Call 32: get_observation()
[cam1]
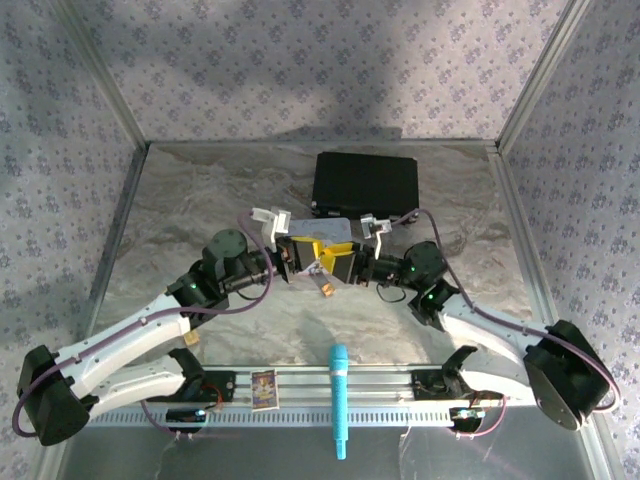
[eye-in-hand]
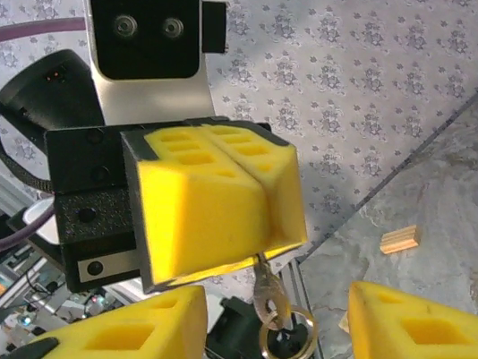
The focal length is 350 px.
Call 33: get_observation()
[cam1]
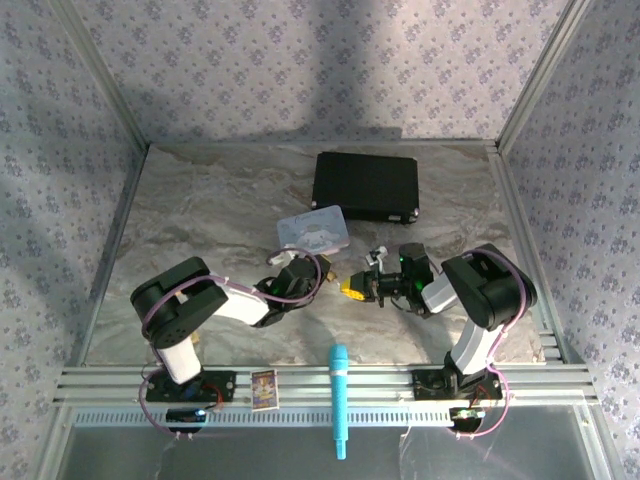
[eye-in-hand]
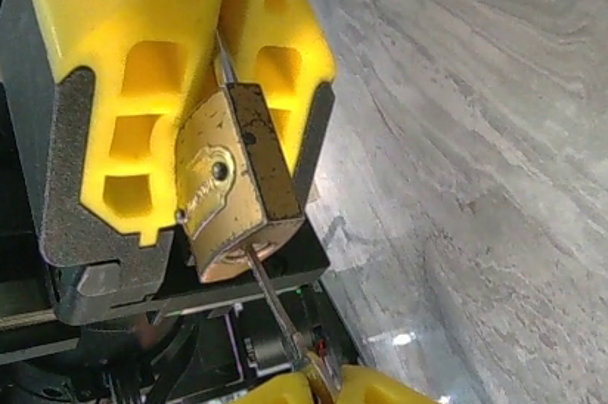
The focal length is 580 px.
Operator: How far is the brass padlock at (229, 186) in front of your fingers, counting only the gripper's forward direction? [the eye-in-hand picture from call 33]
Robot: 1.7 centimeters
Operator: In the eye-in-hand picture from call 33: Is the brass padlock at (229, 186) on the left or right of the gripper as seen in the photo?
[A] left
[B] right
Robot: A
